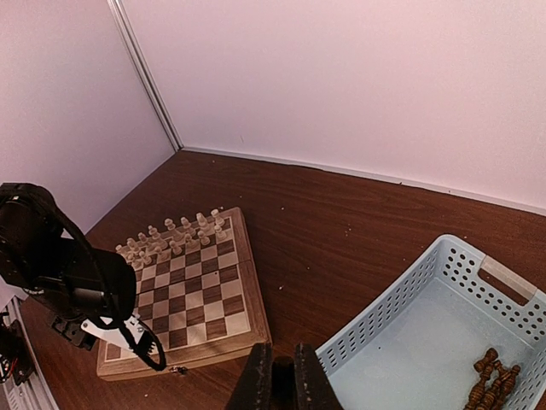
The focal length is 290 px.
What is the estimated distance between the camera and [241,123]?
2.362 ft

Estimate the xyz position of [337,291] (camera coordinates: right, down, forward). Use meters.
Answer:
(0.087, 0.128, 0.399)

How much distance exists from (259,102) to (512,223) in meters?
0.58

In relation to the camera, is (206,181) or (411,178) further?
(206,181)

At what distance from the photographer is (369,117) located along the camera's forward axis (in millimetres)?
515

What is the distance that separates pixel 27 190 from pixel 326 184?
514 millimetres

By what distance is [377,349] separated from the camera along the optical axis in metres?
0.32

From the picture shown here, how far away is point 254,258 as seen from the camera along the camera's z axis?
487 mm

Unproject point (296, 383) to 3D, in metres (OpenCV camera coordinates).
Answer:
(0.005, 0.048, 0.067)

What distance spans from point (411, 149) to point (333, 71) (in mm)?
207

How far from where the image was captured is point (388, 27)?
0.38 m

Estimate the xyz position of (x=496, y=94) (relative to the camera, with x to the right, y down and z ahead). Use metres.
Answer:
(0.348, -0.171, 0.344)

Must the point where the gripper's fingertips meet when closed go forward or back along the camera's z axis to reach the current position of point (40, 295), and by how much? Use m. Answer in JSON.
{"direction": "forward", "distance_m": 0.113}

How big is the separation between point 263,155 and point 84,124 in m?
0.52

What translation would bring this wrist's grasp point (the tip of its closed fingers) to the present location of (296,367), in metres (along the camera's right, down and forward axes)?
(0.004, -0.007, -0.018)

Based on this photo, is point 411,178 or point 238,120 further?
point 238,120

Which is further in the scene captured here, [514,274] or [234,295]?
[234,295]

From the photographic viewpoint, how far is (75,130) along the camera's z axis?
0.65 metres

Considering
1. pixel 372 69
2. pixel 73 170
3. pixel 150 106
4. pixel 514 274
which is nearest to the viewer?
pixel 514 274

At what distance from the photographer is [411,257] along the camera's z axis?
1.333 ft

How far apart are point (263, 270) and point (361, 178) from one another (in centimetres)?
27.4

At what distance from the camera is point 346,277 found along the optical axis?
0.41m

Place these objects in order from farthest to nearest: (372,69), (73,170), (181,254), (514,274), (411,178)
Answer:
(73,170) > (411,178) > (181,254) > (372,69) > (514,274)

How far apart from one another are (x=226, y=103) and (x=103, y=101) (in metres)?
0.38

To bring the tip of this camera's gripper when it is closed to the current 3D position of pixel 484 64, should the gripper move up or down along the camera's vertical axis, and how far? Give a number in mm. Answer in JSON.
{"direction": "up", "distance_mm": 266}

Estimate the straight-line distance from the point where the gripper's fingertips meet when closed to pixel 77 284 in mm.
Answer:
220

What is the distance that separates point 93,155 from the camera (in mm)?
715
